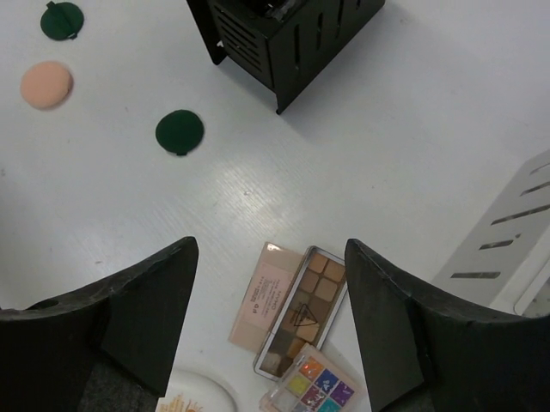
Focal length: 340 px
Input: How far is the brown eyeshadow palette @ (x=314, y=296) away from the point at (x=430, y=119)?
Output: 22.9cm.
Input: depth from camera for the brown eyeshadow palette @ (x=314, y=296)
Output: 32.3cm.
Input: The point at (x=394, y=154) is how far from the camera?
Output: 36.2cm.
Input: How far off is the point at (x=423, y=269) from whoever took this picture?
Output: 33.6cm.
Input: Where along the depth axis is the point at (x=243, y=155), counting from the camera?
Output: 37.3cm.
